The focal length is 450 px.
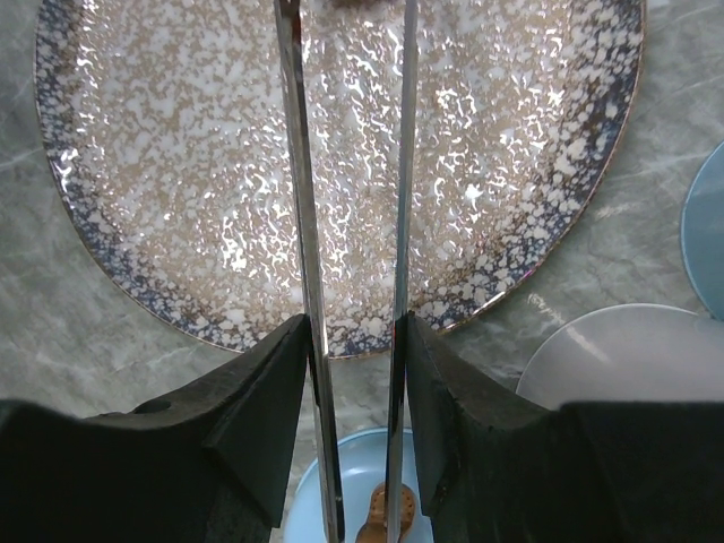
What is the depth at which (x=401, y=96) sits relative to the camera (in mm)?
197

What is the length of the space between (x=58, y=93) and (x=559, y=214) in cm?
24.6

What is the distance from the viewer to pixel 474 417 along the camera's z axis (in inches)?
2.49

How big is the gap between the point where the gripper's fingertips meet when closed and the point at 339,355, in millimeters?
47

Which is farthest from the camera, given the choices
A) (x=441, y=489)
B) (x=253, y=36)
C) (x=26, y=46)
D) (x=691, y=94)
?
(x=26, y=46)

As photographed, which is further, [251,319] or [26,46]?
[26,46]

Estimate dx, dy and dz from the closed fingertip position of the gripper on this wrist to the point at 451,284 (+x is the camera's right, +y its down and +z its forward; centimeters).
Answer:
(4.0, -1.2, 4.1)

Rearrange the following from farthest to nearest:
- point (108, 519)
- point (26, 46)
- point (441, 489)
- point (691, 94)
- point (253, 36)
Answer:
point (26, 46) → point (253, 36) → point (691, 94) → point (441, 489) → point (108, 519)

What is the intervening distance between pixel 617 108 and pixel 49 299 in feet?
0.984

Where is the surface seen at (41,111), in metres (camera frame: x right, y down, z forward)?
(-0.164, -0.079, 0.220)

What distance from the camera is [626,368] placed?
188 millimetres

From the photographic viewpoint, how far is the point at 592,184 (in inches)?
6.65

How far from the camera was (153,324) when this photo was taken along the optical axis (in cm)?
23.7

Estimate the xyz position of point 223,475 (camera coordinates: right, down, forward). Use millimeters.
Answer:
(-23, 32, 68)

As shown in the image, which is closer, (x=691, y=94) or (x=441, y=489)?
(x=441, y=489)

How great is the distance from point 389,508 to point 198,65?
220 millimetres

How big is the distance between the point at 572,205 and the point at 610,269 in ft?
0.128

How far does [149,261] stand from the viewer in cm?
22.0

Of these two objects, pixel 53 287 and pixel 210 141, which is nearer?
pixel 210 141

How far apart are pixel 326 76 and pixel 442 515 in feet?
0.616

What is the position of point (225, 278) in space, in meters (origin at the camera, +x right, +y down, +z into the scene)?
(-0.070, 0.005, 0.216)

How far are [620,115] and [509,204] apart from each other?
0.168 feet

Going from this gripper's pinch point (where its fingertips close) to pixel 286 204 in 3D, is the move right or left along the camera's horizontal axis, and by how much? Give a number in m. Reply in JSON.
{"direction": "left", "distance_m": 0.034}

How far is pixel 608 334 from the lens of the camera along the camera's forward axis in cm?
19.0

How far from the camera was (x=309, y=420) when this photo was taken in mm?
221

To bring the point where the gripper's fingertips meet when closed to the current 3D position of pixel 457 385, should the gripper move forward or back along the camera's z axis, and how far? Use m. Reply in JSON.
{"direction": "back", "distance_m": 0.064}

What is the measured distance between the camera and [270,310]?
210 mm
